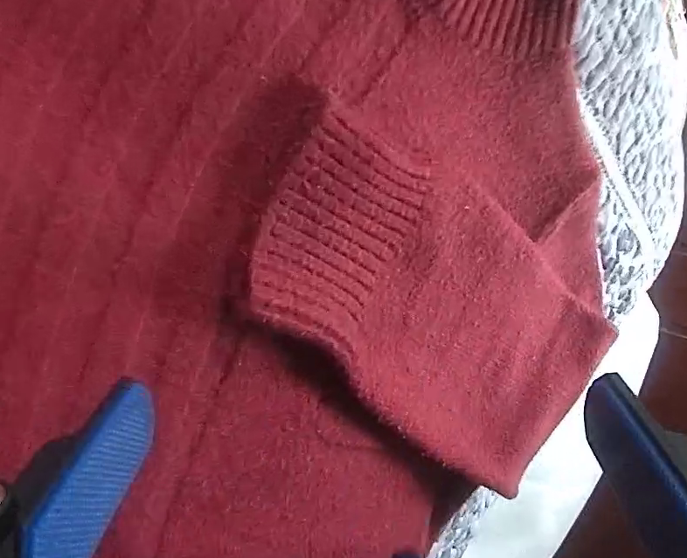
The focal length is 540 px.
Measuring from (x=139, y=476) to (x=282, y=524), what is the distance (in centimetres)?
8.6

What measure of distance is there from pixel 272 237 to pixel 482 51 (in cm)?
11.4

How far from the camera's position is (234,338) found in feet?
0.550

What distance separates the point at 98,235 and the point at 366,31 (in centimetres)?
10.2

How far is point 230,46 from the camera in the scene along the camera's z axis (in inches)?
4.95

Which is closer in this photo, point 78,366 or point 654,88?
point 78,366

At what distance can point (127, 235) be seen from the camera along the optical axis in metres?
0.127

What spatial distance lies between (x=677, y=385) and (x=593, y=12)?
4.149ft

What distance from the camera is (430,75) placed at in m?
0.184

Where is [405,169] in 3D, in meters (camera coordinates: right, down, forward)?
(0.022, -0.038, 0.185)

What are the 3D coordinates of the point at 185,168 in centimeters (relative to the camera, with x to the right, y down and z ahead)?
(-4.1, -2.8, 13.2)

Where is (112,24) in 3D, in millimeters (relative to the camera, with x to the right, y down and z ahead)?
(-52, -55, 101)

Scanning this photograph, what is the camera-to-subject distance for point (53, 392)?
4.94 inches

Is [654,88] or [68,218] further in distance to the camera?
[654,88]

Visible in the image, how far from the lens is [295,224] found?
16.6cm

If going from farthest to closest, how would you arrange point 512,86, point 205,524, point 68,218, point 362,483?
point 362,483 > point 512,86 > point 205,524 > point 68,218

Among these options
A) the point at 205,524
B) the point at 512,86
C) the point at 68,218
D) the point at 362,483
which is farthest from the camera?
the point at 362,483

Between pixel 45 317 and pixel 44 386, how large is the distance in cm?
2.0

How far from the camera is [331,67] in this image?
153mm

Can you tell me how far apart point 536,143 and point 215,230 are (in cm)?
17.1

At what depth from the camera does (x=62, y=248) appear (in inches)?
4.54

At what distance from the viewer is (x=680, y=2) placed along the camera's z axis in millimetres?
982

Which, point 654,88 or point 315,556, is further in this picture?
point 654,88
